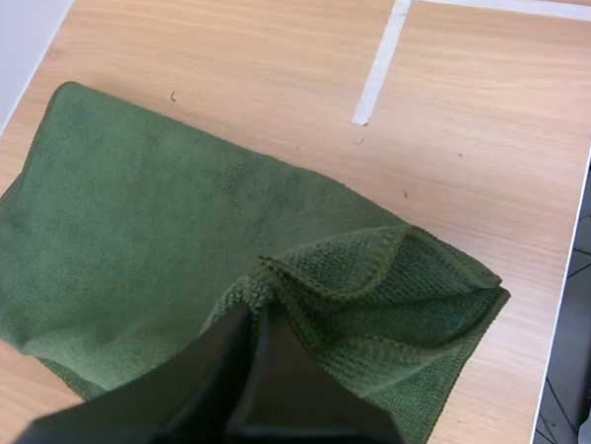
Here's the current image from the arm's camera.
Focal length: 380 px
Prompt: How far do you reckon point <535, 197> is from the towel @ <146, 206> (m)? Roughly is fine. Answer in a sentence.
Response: In the real scene, point <535, 197> and the towel @ <146, 206> are separated by 0.26 meters, point to point.

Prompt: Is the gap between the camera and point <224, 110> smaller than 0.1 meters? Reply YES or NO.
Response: NO.

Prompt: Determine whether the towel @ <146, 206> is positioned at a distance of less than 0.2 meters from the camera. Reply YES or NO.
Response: NO.

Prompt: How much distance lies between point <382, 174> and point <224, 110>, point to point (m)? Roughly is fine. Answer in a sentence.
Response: The distance separating point <382, 174> and point <224, 110> is roughly 0.13 meters.

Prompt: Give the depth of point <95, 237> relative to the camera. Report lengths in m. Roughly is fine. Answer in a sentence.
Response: From where the picture was taken, point <95, 237> is about 0.29 meters away.

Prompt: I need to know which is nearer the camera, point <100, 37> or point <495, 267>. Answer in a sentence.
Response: When point <100, 37> and point <495, 267> are compared by distance to the camera, the closer is point <495, 267>.

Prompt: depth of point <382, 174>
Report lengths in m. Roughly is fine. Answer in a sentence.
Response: Judging by eye, point <382, 174> is 0.26 meters from the camera.

